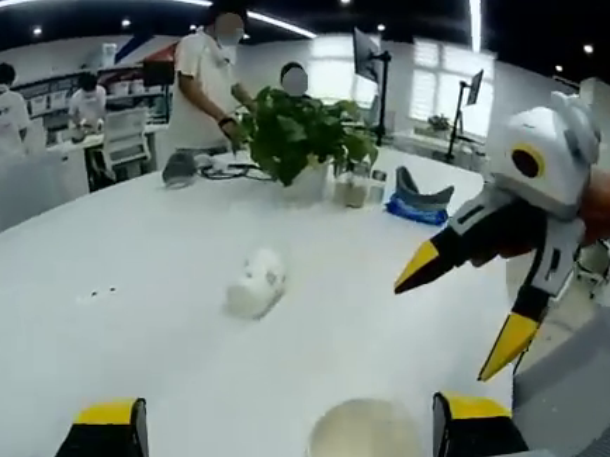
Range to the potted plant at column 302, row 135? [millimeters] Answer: Roughly 658 millimeters.
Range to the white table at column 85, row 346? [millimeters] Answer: Roughly 321 millimeters.
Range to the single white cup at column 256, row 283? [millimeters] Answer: Roughly 385 millimeters.
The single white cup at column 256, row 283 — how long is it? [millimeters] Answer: Roughly 103 millimeters.
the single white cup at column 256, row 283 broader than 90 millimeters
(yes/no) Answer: No.
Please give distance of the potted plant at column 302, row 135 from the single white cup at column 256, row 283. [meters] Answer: Roughly 0.429 meters.
